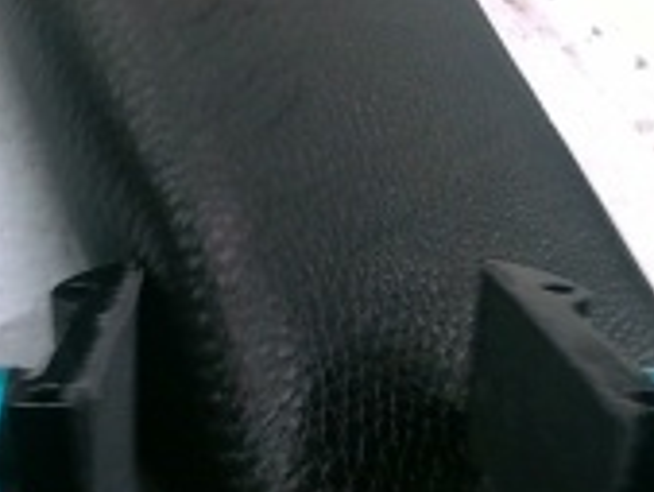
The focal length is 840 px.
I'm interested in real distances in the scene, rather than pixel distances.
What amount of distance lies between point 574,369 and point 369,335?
2.9cm

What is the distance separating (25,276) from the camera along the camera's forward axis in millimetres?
113

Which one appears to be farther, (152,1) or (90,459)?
(152,1)

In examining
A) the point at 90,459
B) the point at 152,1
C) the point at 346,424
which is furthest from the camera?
the point at 152,1

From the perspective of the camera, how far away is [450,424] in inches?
4.05

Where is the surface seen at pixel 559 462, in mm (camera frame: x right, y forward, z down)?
(22, 83, 21)

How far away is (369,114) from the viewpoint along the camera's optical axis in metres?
0.131

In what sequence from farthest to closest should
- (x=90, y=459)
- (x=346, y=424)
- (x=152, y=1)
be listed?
(x=152, y=1)
(x=346, y=424)
(x=90, y=459)

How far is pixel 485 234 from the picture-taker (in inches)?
5.11

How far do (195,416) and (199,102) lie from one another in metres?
0.043

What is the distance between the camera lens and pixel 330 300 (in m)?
0.104

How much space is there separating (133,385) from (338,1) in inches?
3.30

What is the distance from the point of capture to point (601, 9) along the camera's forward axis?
0.235 meters

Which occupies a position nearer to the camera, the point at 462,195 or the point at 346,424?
the point at 346,424

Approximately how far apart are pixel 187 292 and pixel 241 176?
0.062 feet

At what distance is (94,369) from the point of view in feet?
0.243

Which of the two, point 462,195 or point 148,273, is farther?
point 462,195

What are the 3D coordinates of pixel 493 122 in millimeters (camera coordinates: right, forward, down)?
(28, 152, -21)

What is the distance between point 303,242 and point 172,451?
0.031 meters

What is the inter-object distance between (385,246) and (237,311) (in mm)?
27

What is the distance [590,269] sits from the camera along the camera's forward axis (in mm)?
139

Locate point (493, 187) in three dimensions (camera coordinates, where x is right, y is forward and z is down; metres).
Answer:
(0.026, 0.138, -0.009)

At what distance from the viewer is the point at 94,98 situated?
10.5cm
